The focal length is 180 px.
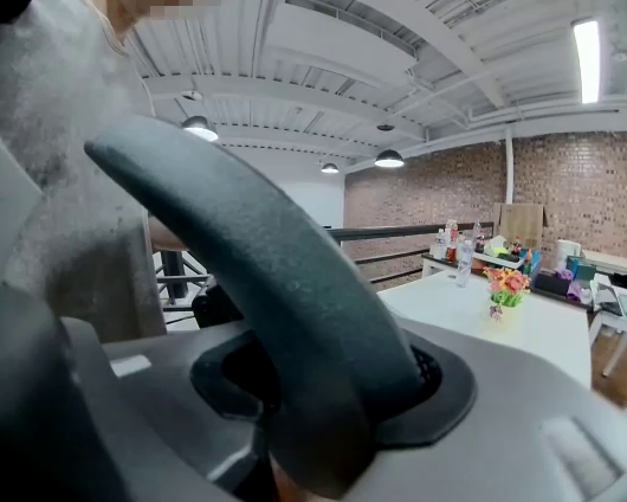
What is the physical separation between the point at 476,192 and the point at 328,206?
4.655m

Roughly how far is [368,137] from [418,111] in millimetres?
1780

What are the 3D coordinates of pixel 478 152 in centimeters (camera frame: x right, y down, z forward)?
(292.7, -171.5, 210.1)

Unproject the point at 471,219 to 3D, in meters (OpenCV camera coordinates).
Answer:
(2.865, -0.510, 2.495)

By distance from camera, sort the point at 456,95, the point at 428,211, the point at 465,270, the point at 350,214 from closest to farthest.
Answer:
the point at 465,270 < the point at 456,95 < the point at 428,211 < the point at 350,214

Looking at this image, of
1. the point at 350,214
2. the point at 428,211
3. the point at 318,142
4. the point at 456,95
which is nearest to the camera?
the point at 456,95

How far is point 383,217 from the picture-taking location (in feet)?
15.707

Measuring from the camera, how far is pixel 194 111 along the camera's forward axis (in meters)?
2.681

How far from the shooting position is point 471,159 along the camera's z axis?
7.434 ft

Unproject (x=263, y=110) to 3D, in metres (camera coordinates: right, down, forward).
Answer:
(-1.082, -2.750, 2.914)

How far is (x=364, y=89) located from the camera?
203.4 cm

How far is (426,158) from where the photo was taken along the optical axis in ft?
10.448

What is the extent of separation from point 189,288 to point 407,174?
16.081ft

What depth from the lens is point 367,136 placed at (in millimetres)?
3990

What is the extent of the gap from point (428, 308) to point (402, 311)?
112mm

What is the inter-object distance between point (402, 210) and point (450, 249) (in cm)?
340.9

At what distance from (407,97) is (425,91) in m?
0.675

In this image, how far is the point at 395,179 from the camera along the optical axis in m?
4.180

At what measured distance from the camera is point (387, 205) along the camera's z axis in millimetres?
4579

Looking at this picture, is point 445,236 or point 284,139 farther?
point 284,139

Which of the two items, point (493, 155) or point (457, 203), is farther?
point (457, 203)

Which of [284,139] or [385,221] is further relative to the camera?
[385,221]

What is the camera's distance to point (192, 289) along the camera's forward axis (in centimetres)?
221.6
